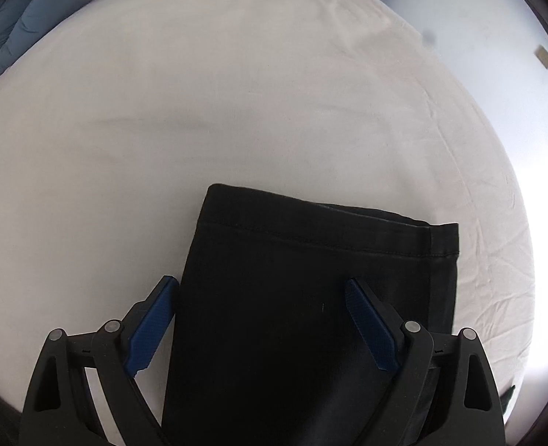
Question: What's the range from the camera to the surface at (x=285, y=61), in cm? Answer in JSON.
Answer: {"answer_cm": 19.4}

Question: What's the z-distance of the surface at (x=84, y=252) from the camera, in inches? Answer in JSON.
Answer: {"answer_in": 4.5}

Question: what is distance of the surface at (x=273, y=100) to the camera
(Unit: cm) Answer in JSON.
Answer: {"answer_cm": 17.2}

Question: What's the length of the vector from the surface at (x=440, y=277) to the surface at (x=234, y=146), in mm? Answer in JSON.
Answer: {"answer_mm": 185}

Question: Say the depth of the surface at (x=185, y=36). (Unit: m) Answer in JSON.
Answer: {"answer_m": 0.190}

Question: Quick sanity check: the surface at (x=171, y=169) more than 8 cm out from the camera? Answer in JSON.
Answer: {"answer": true}

